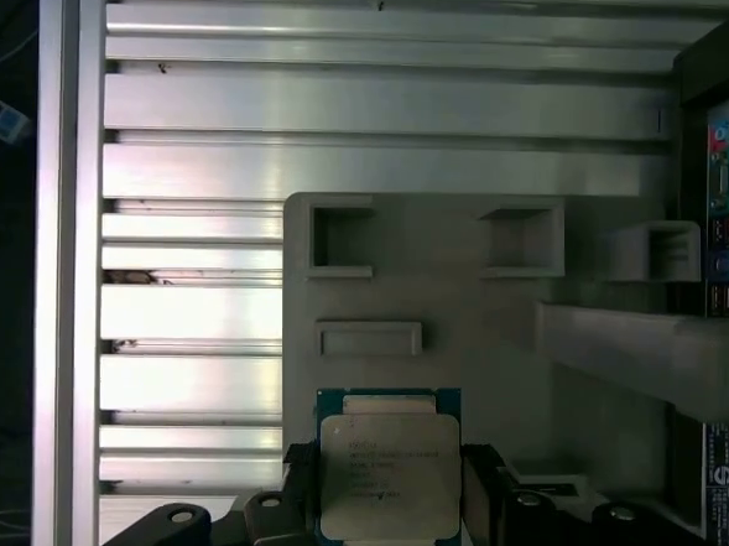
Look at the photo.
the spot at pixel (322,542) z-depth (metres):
0.144
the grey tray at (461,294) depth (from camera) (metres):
0.272
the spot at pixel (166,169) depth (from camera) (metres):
0.273
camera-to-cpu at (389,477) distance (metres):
0.143
